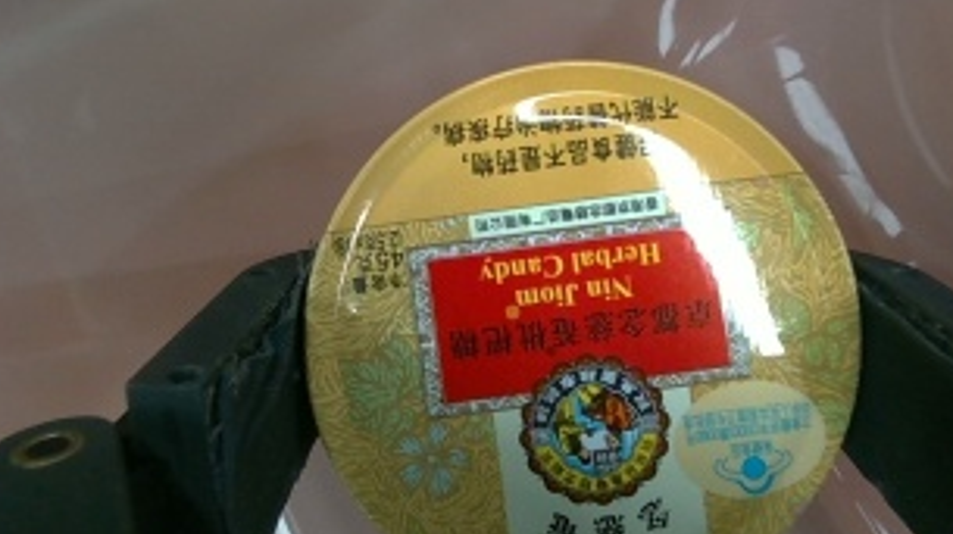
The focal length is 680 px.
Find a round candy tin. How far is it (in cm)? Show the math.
Pixel: (582, 301)
Edges: (310, 338), (857, 338)
Span in pixels = 857 − 310 = 547 px
Physical span ≈ 6.2 cm
Depth = focal length × physical span / span in pixels = 680 × 6.2 / 547 = 7.7 cm
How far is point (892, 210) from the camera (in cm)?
18.4
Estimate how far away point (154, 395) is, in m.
0.06
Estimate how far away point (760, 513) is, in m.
0.08
